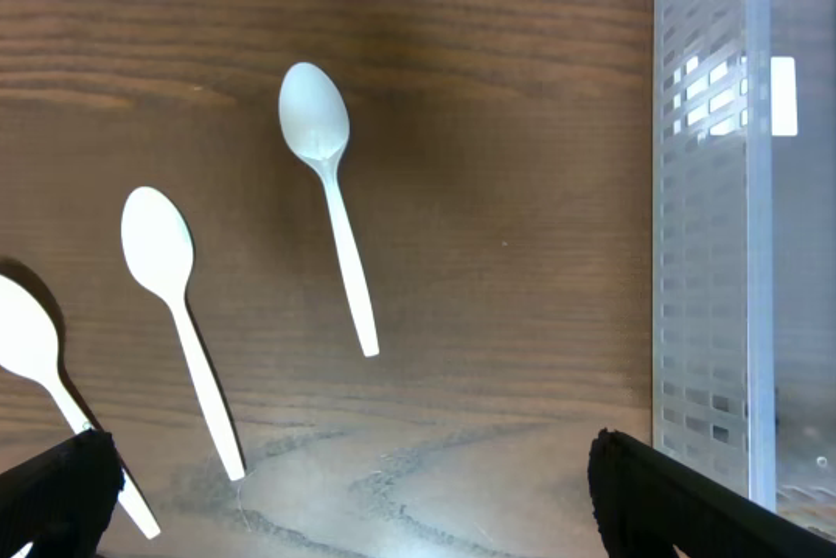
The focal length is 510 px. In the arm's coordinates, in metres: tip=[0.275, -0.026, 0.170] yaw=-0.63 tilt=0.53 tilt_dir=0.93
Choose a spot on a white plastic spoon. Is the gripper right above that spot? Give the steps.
White plastic spoon: at (10, 319)
Going straight down, the gripper lands at: (343, 369)
Error right in the picture ~ -0.180 m
Error up in the picture ~ 0.025 m
Picture right, in the arm's axes = (cos(yaw), sin(yaw)) = (cos(-0.63), sin(-0.63)) = (0.808, -0.589)
Picture up, in the arm's axes = (-sin(yaw), cos(yaw)) = (0.589, 0.808)
Move = error right * picture right + error up * picture up = -0.180 * (0.808, -0.589) + 0.025 * (0.589, 0.808) = (-0.131, 0.126) m
Goal = tip + move = (0.275, -0.026) + (-0.131, 0.126) = (0.144, 0.100) m
Distance to move = sqrt((-0.131)**2 + 0.126**2) = 0.182 m
Lined up (within 0.02 m)? 0.182 >= 0.02, so no
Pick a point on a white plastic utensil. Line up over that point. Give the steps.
White plastic utensil: at (310, 101)
Going straight down, the gripper lands at: (343, 369)
Error right in the picture ~ -0.020 m
Error up in the picture ~ 0.148 m
Picture right, in the arm's axes = (cos(yaw), sin(yaw)) = (cos(-0.63), sin(-0.63)) = (0.808, -0.589)
Picture up, in the arm's axes = (-sin(yaw), cos(yaw)) = (0.589, 0.808)
Move = error right * picture right + error up * picture up = -0.020 * (0.808, -0.589) + 0.148 * (0.589, 0.808) = (0.071, 0.131) m
Goal = tip + move = (0.275, -0.026) + (0.071, 0.131) = (0.346, 0.105) m
Distance to move = sqrt(0.071**2 + 0.131**2) = 0.149 m
Lined up to begin with (within 0.02 m)? 0.149 >= 0.02, so no
